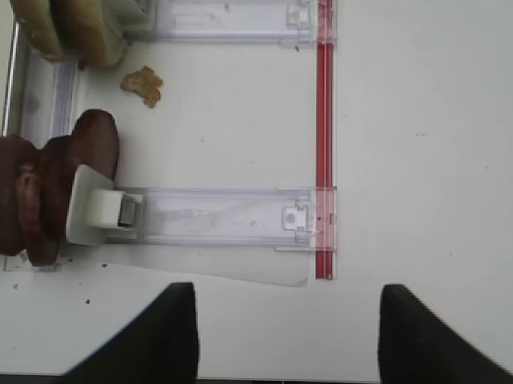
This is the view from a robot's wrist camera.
- The crumb at (142, 82) left of the gripper?
= Yes.
- What's the depth of the crumb at (142, 82) in this frame, in millimeters?
= 303
